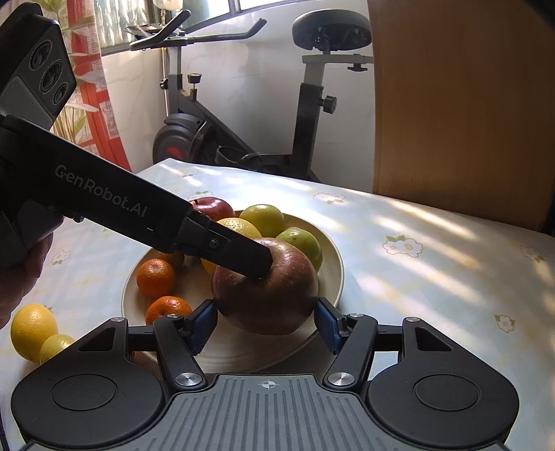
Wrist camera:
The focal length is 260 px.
Can you tell how far the flowered tablecloth near (434, 278) is from the camera? Answer in centimeters. Digits only. 20.7
Checking: how far is the plate near (334, 258) from my camera right now? Answer in centimeters. Digits only. 21.3
What depth would a depth sensor at the camera report for the exercise bike near (312, 103)? Answer in centimeters. Digits only. 64.7
Which one is more distant from the lens: pixel (405, 331) or pixel (375, 188)? pixel (375, 188)
how far is the exercise bike near (312, 103) from the flowered tablecloth near (434, 278) in real life
Answer in centimeters. Digits only. 61.3
